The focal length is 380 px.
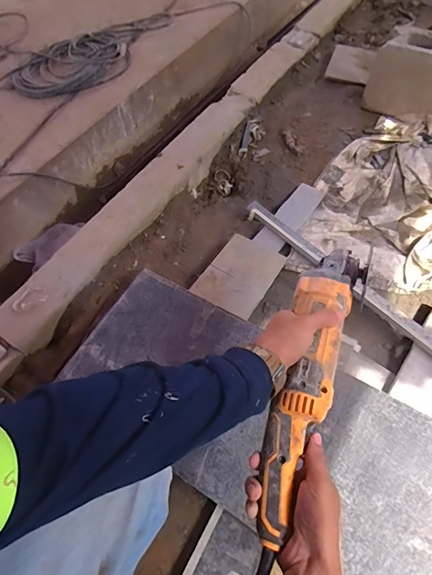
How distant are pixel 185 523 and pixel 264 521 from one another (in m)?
0.285

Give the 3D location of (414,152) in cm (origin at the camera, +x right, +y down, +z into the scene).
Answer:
(53.6, -36.5, 100.8)

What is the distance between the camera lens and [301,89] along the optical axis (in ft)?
3.950

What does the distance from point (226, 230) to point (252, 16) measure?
1277mm

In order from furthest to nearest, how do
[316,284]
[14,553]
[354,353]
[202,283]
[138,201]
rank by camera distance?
[138,201], [202,283], [354,353], [316,284], [14,553]

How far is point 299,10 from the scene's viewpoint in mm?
1858

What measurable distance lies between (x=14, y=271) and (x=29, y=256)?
60 mm

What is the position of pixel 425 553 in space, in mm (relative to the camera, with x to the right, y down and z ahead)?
(296, 376, 548)

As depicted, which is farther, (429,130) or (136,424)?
(429,130)

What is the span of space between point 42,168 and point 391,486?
1127 millimetres

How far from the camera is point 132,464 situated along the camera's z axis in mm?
291

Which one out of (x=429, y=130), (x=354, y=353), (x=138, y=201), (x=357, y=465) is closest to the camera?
(x=357, y=465)

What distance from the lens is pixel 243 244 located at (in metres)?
0.860

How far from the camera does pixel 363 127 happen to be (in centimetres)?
107.4

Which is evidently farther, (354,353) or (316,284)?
(354,353)

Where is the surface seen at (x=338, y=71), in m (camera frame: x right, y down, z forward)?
(0.405, -0.716, 1.222)

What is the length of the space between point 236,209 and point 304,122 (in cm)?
37.8

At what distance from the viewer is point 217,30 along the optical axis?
4.629 feet

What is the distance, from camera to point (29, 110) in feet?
3.860

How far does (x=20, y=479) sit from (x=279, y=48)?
1459mm

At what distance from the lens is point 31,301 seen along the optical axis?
78.4cm

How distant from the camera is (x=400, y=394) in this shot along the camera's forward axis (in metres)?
0.674

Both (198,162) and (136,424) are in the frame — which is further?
(198,162)
